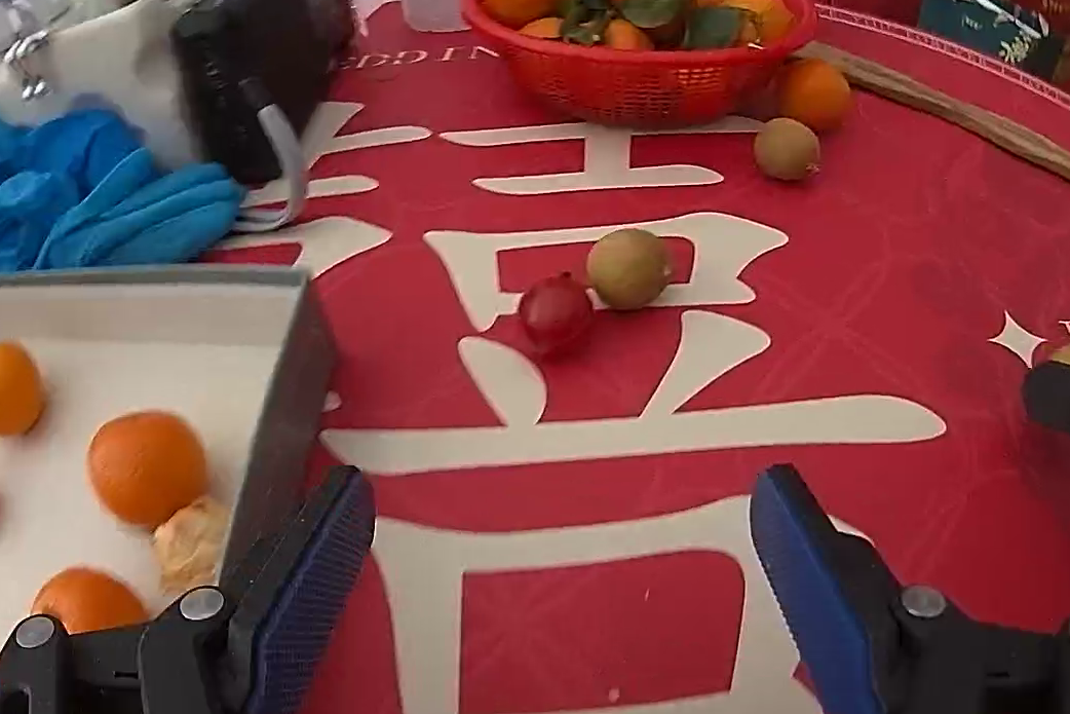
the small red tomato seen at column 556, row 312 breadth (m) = 0.021
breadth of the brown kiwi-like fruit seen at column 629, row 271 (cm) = 2.5
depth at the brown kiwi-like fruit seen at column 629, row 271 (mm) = 189
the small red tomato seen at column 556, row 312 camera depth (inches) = 7.2
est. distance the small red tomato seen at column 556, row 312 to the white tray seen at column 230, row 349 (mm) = 113
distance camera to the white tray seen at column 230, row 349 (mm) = 195
